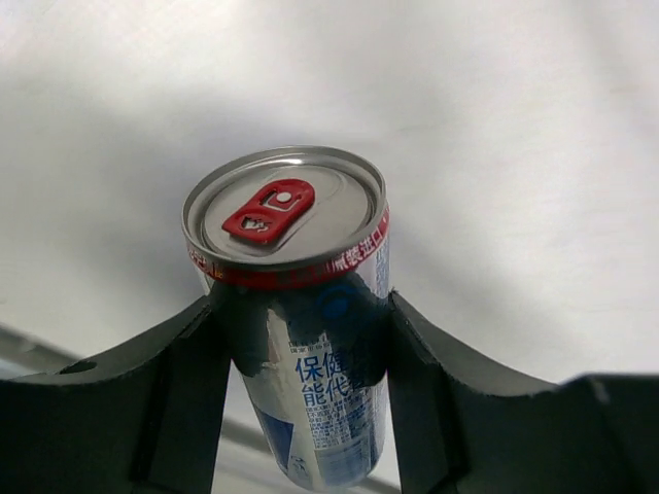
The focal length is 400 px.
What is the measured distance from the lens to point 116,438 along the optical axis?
0.205 feet

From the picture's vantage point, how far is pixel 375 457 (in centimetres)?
15.6

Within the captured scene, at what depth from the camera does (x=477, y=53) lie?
0.154m

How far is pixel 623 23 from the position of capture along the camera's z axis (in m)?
0.165

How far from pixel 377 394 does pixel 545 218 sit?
0.427 feet

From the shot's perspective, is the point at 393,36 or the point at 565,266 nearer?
the point at 393,36

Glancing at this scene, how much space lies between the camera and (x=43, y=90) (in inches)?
4.86

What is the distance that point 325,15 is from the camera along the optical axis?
13.5 centimetres

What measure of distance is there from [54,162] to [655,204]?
28.0 cm

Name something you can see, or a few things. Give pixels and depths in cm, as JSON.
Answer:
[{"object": "silver-blue can", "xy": [310, 351], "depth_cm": 10.4}]

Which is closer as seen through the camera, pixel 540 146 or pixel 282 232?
pixel 282 232

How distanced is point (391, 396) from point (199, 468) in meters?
0.060

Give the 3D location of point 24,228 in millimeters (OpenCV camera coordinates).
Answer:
(-106, -7, 139)

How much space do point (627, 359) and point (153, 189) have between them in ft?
1.026

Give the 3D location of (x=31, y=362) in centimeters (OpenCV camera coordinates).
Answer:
(-11.9, 4.5, 16.0)

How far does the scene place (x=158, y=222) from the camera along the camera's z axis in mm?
150

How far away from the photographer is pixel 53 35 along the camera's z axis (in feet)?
0.388

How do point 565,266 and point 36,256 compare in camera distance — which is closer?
point 36,256
